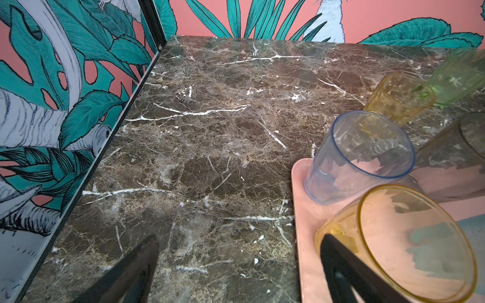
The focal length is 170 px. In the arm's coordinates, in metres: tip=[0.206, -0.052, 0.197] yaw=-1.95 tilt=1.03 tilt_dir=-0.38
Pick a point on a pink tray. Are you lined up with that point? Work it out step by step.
Pink tray: at (312, 215)
Where the gripper would land, going straight down: (235, 256)
Error right in the picture ≈ 0.125 m
Error up in the picture ≈ 0.053 m
Picture right, in the arm's axes = (cos(yaw), sin(yaw)) = (cos(-1.95), sin(-1.95)) = (-0.370, -0.929)
Picture up, in the arm's axes = (-sin(yaw), cos(yaw)) = (0.929, -0.370)
Move = error right × picture right + error up × picture up = 0.125 × (-0.370, -0.929) + 0.053 × (0.929, -0.370) = (0.003, -0.136) m
Goal = tip + move = (0.206, -0.052) + (0.003, -0.136) = (0.209, -0.188) m
Length of the move = √(0.003² + (-0.136)²) = 0.136 m
Lined up (within 0.02 m)? 0.136 ≥ 0.02, so no
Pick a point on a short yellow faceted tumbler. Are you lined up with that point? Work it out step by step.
Short yellow faceted tumbler: at (401, 234)
Where the gripper would land, going straight down: (235, 256)
Error right in the picture ≈ 0.175 m
Error up in the picture ≈ 0.015 m
Picture right, in the arm's axes = (cos(yaw), sin(yaw)) = (cos(-1.95), sin(-1.95)) = (-0.370, -0.929)
Picture up, in the arm's axes = (-sin(yaw), cos(yaw)) = (0.929, -0.370)
Move = error right × picture right + error up × picture up = 0.175 × (-0.370, -0.929) + 0.015 × (0.929, -0.370) = (-0.051, -0.168) m
Goal = tip + move = (0.206, -0.052) + (-0.051, -0.168) = (0.155, -0.220) m
Length of the move = √((-0.051)² + (-0.168)²) = 0.176 m
Lined up (within 0.02 m)? 0.176 ≥ 0.02, so no
